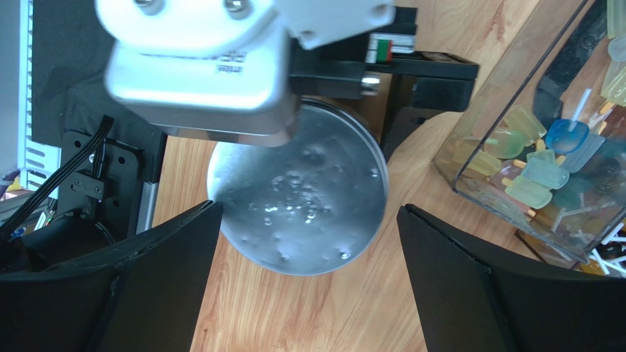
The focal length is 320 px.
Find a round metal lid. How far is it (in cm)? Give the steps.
Position in the image: (299, 191)
Opposite edges: (223, 233), (381, 152)
Apparent span = √((381 - 223)² + (233 - 152)²) = 178 px
Real span ≈ 8.4 cm
Depth = focal length · real span / apparent span = 320 · 8.4 / 178 = 15.1 cm
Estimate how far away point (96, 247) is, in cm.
25.3
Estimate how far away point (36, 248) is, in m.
0.217
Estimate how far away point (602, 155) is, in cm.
19.7
